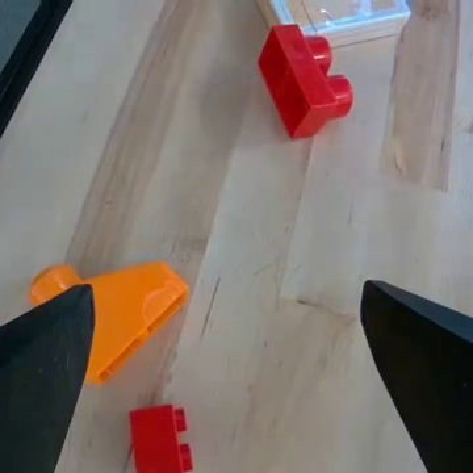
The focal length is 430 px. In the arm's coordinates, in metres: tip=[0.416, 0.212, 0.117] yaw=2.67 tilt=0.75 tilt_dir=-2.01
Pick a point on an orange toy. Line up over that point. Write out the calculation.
Orange toy: pixel (139, 293)
Going straight down, the gripper lands at: (223, 361)
Gap right in the image: about -0.040 m
Gap up in the image: about 0.028 m
Image right, in the arm's axes = (cos(yaw), sin(yaw)) = (cos(2.67), sin(2.67)) = (-0.891, 0.454)
Image up, in the arm's axes = (-sin(yaw), cos(yaw)) = (-0.454, -0.891)
Move = gap right * image right + gap up * image up = -0.040 * (-0.891, 0.454) + 0.028 * (-0.454, -0.891) = (0.023, -0.043) m
Target = tip + move = (0.416, 0.212) + (0.023, -0.043) = (0.439, 0.169) m
Distance to move = sqrt(0.023^2 + (-0.043)^2) = 0.049 m
Already lined up (within 0.02 m)? 0.049 >= 0.02, so no
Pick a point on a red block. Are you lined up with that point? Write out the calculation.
Red block: pixel (312, 93)
Going straight down, the gripper lands at: (223, 361)
Gap right in the image: about 0.053 m
Gap up in the image: about 0.146 m
Image right, in the arm's axes = (cos(yaw), sin(yaw)) = (cos(2.67), sin(2.67)) = (-0.891, 0.454)
Image up, in the arm's axes = (-sin(yaw), cos(yaw)) = (-0.454, -0.891)
Move = gap right * image right + gap up * image up = 0.053 * (-0.891, 0.454) + 0.146 * (-0.454, -0.891) = (-0.114, -0.106) m
Target = tip + move = (0.416, 0.212) + (-0.114, -0.106) = (0.302, 0.106) m
Distance to move = sqrt((-0.114)^2 + (-0.106)^2) = 0.156 m
Lined up (within 0.02 m)? 0.156 >= 0.02, so no
